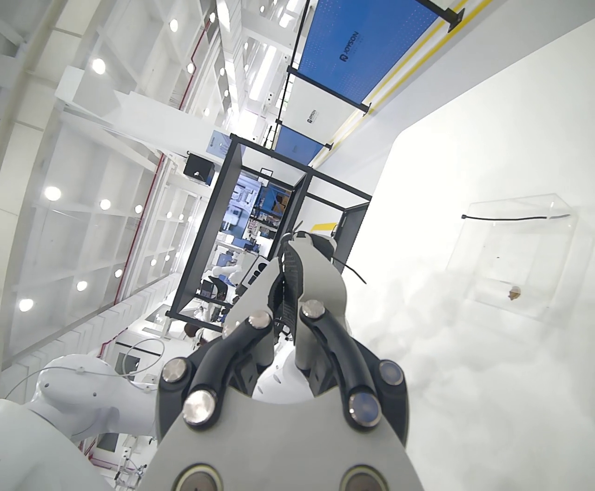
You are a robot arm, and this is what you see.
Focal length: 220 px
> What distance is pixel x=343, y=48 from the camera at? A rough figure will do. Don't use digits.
Two hundred twenty-nine centimetres.
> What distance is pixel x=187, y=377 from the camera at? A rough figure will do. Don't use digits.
Seven centimetres.
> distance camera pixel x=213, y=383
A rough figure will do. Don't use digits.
Six centimetres.
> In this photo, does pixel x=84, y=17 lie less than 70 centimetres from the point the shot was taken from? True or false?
False.
